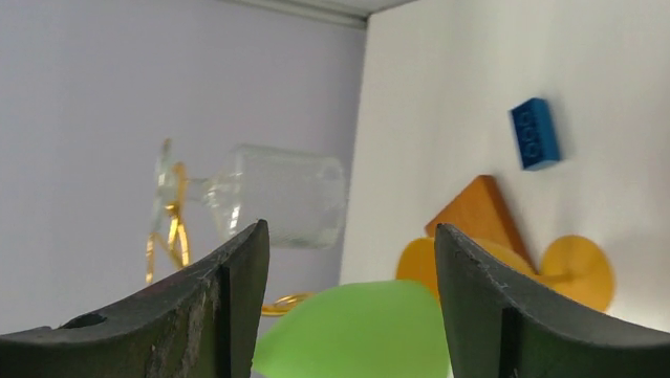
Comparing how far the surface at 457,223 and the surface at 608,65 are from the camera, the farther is the surface at 457,223.
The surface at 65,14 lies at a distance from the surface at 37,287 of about 16.0 inches.
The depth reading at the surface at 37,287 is 27.9 inches.
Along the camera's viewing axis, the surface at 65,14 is 25.7 inches out.
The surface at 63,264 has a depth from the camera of 28.2 inches.
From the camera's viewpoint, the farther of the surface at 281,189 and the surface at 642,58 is the surface at 642,58.
